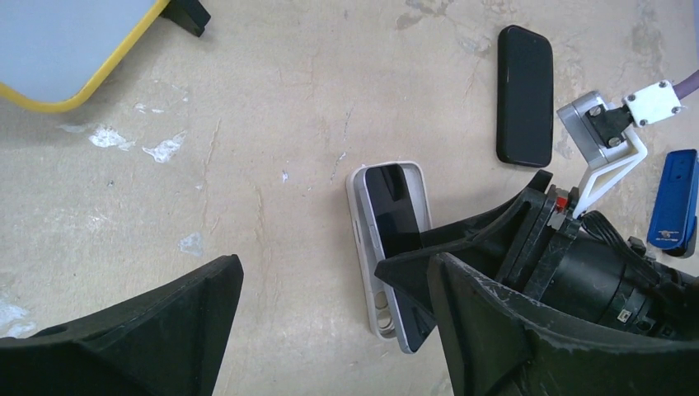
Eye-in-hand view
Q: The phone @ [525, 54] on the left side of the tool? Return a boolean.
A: False
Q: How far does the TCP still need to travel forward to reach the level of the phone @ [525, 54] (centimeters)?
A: Around 30.0 cm.
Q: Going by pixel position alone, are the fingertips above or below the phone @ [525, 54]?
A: Below.
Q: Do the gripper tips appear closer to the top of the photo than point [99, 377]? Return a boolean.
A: True.
